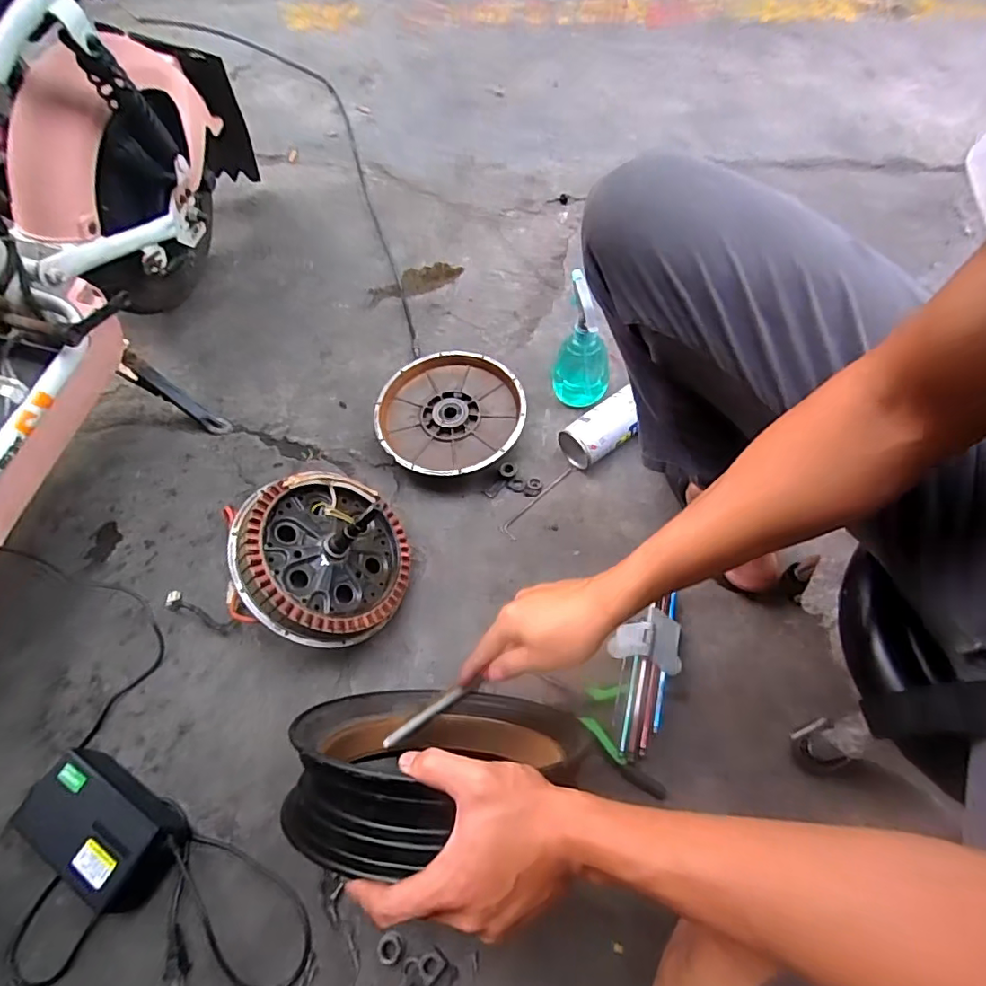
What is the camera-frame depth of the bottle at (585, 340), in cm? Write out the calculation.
Opposite edges: (580, 268), (580, 409)
True span parallel to the image plane ~ 20.9 cm
Span in the image = 409 - 268 = 141 px
Focal length ~ 540 px
Distance from the camera = focal length * true span / span in the image = 540 * 20.9 / 141 = 80.0 cm
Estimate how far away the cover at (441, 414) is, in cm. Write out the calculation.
Opposite edges: (374, 414), (526, 414)
True span parallel to the image plane ~ 23.5 cm
Span in the image = 526 - 374 = 152 px
Distance from the camera = focal length * true span / span in the image = 540 * 23.5 / 152 = 83.5 cm
